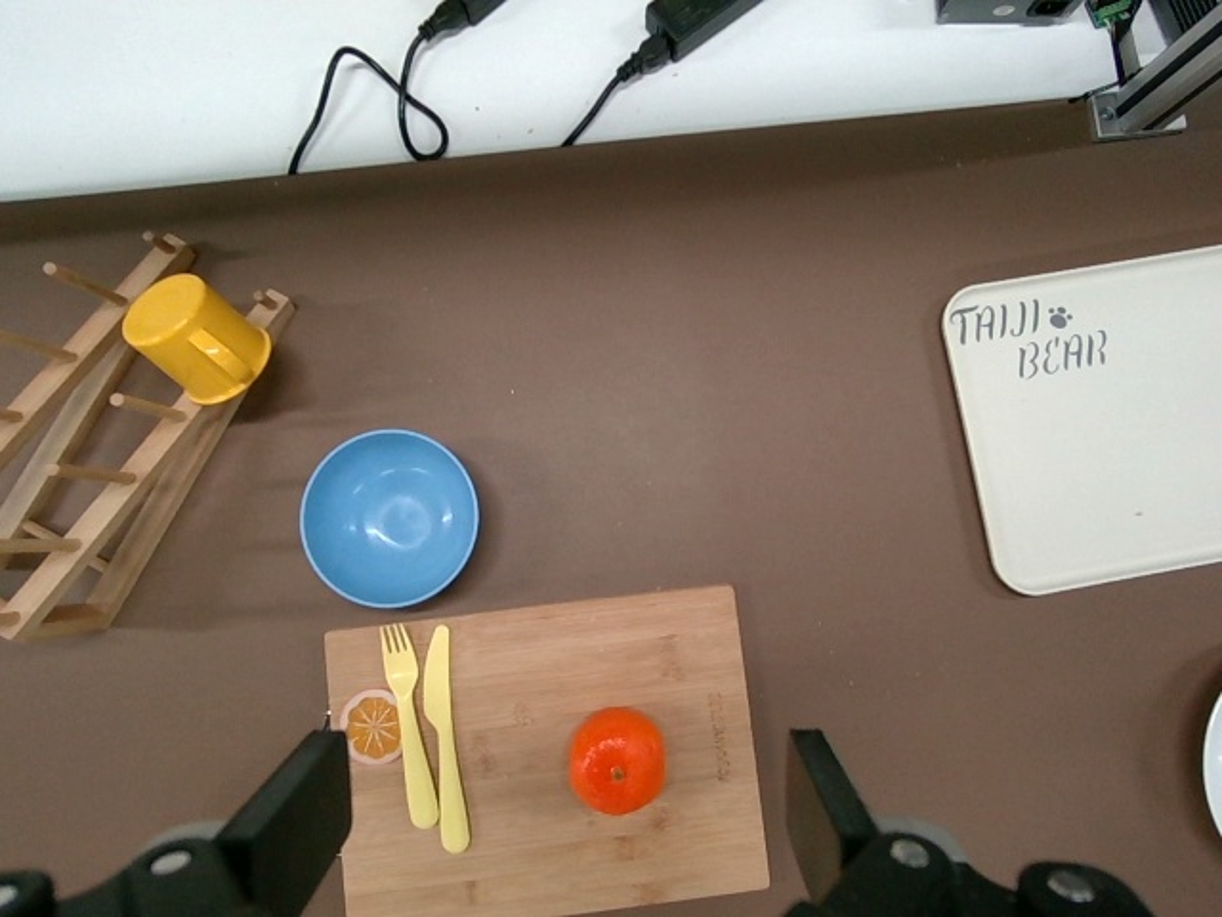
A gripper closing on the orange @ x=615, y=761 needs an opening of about 7cm.
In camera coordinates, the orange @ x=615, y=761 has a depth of 53cm.
